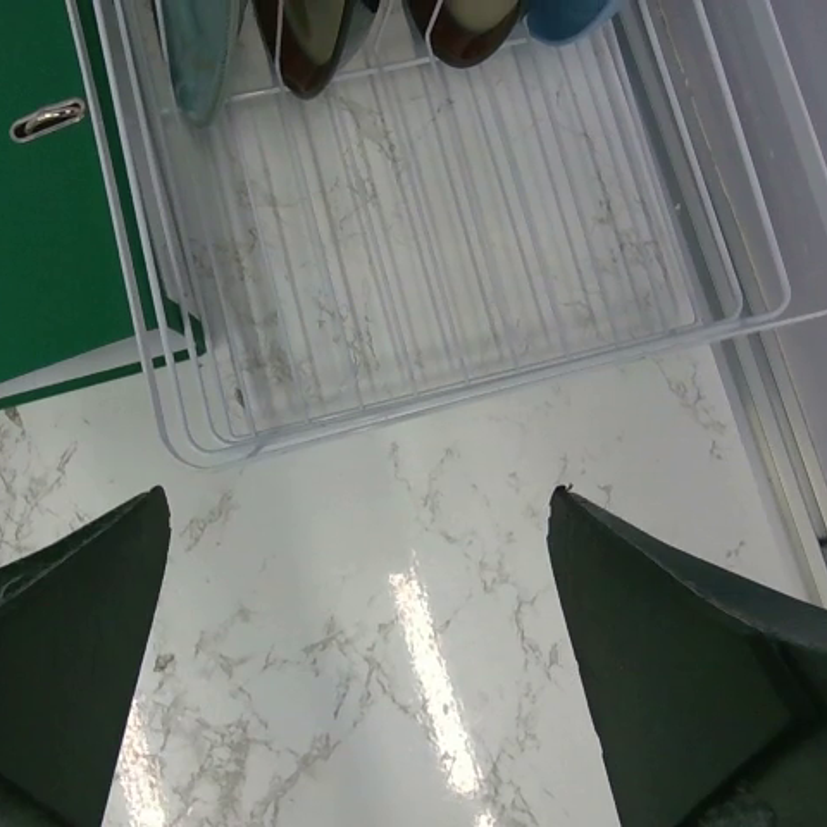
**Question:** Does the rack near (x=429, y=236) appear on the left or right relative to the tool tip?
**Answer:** Right

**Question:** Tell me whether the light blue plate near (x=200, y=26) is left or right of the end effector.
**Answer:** Left

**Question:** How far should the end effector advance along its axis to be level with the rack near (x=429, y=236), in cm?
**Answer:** 26.1 cm

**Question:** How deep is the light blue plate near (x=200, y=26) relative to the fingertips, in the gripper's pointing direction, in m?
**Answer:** 0.265 m

